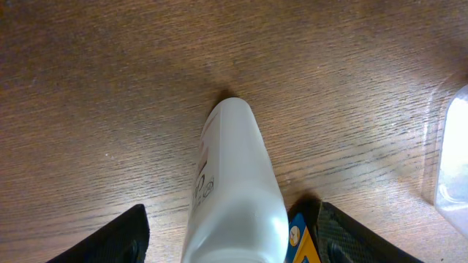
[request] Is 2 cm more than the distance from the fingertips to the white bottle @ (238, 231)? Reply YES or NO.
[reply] NO
